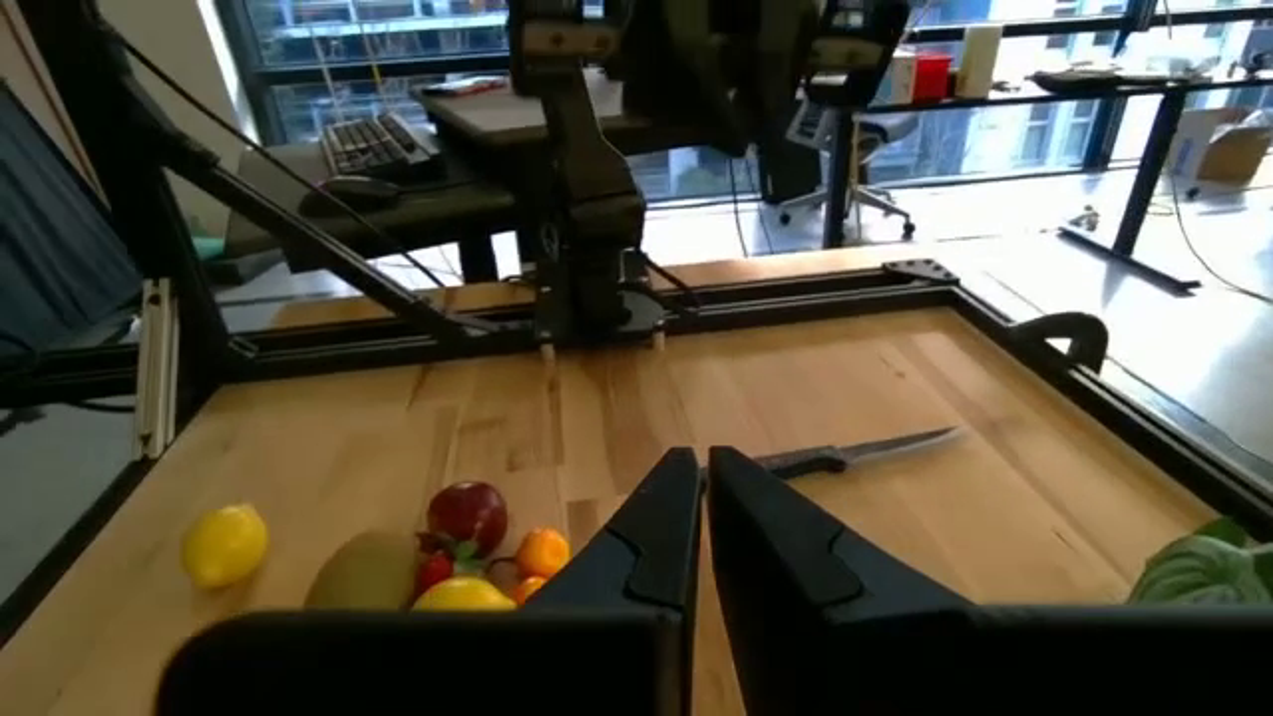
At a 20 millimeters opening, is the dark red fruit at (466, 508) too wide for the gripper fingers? Yes
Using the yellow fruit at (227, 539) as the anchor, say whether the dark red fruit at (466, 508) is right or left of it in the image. right
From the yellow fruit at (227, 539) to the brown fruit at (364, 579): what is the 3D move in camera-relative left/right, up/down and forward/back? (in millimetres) 99 right, 9 down and 40 back
